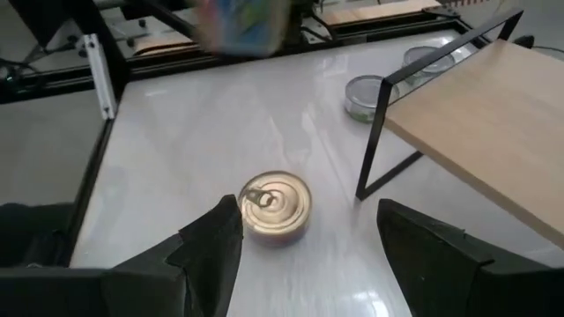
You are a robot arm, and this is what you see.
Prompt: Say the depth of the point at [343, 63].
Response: About 59.1 centimeters.

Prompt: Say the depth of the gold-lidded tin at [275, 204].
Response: About 33.0 centimeters.

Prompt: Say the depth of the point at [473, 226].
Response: About 34.1 centimeters.

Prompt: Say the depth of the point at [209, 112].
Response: About 52.1 centimeters.

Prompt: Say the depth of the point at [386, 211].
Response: About 9.8 centimeters.

